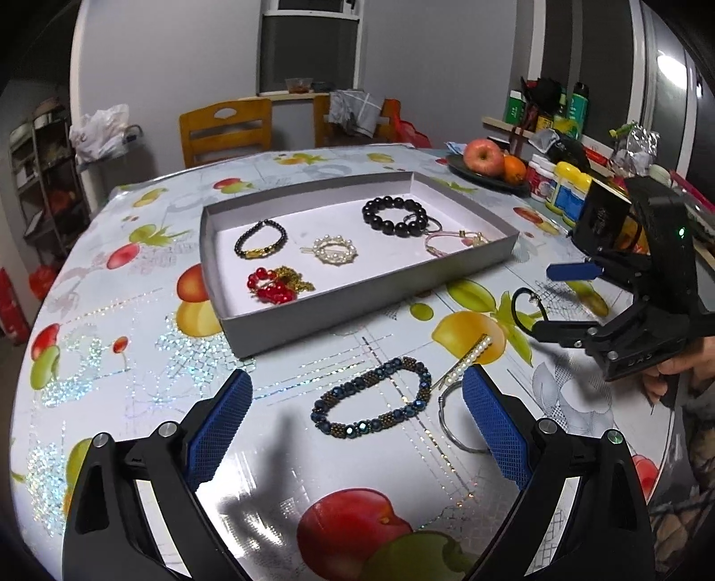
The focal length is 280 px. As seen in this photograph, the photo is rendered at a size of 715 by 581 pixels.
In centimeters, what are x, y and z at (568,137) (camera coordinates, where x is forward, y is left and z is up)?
(44.2, -51.8, 38.9)

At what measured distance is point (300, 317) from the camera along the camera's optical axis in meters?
0.17

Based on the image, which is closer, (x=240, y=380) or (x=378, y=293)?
(x=240, y=380)

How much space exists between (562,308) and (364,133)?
1.19 m

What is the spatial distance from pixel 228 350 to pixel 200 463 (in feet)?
0.38

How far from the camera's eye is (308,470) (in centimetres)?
11.8

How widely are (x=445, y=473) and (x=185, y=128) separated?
1329mm

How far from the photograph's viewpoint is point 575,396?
14.9 centimetres

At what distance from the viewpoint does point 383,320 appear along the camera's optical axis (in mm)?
201

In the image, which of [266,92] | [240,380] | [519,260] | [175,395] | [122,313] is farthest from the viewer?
[266,92]

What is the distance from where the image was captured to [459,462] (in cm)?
12.3

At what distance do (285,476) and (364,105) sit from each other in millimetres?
1352

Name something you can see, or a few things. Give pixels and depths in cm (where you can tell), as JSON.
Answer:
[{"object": "black bead bracelet", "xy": [393, 217]}, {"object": "apple", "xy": [483, 156], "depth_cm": 45.6}, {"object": "pearl hair clip", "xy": [464, 362]}, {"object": "blue beaded bracelet", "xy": [384, 418]}, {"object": "silver bangle", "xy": [447, 431]}, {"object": "grey tray", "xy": [357, 308], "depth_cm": 19.0}]

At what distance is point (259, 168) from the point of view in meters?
0.48

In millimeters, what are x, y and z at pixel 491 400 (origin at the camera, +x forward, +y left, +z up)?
(86, -49, -38)

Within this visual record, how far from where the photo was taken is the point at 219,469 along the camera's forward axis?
110mm

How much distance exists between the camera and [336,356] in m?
0.17

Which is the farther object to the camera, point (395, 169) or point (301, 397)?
point (395, 169)
